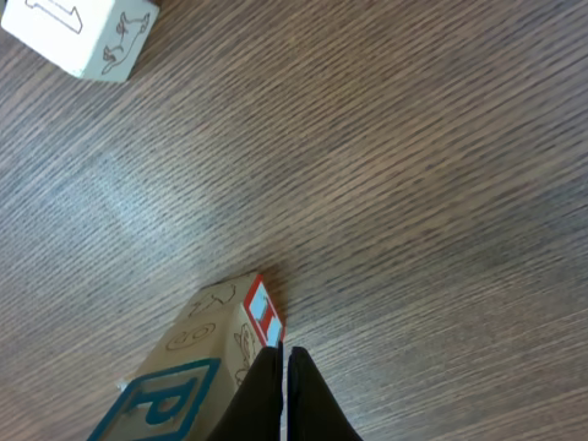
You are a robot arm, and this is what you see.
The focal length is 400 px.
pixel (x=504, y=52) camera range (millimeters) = 131
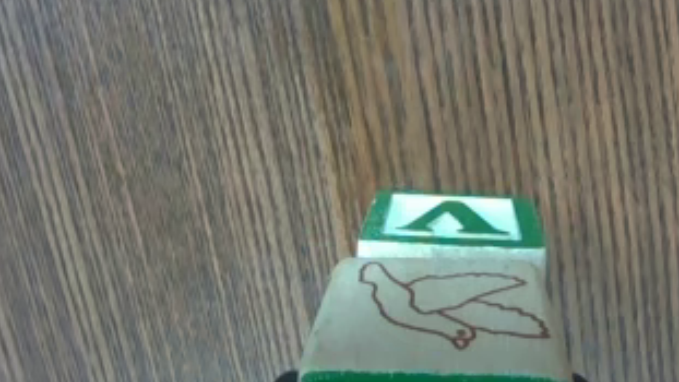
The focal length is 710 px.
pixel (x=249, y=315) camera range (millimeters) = 151
